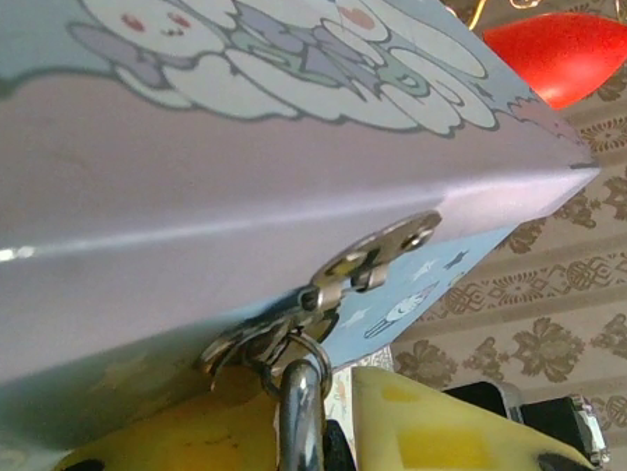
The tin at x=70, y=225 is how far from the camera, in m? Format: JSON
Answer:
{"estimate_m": 0.037}
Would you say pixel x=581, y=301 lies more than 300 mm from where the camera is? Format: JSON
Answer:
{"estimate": true}
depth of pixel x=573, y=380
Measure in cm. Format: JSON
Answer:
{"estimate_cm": 58.3}
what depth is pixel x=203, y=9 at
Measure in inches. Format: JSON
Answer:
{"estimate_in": 2.6}
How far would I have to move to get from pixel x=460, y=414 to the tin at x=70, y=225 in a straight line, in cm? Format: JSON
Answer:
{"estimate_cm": 5.8}
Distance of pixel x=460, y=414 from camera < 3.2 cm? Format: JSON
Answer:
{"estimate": false}
